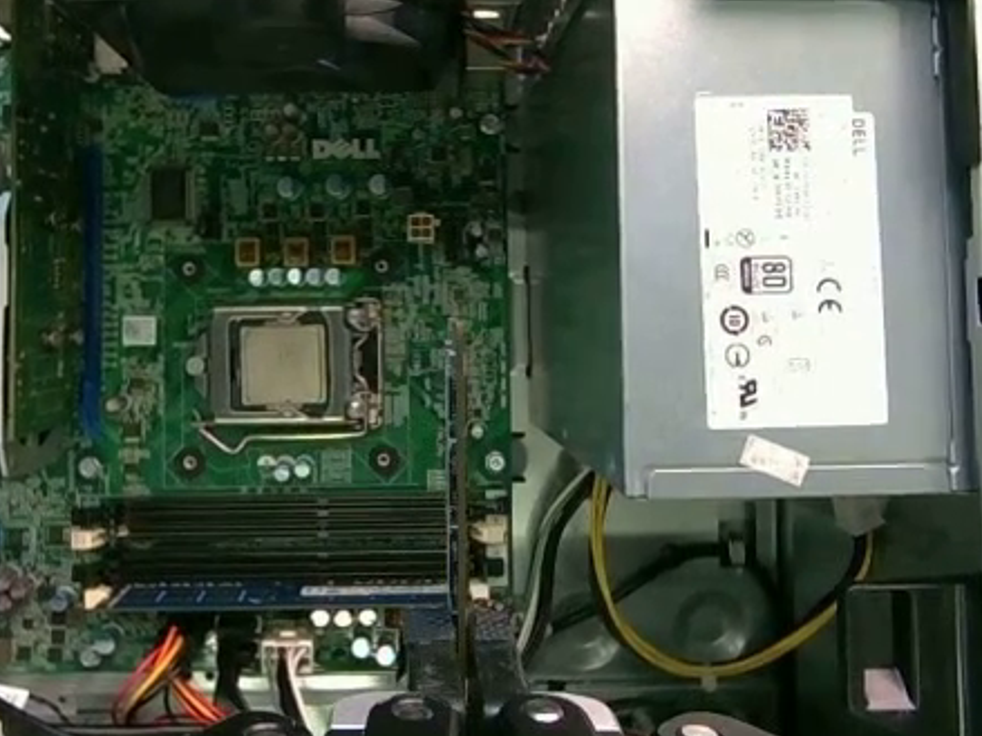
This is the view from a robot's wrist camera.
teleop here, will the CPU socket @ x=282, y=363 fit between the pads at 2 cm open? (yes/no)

no

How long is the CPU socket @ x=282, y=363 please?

6.7 cm

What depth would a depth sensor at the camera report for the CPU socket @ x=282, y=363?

34.0 cm

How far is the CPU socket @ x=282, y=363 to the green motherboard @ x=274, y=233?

5.0 cm

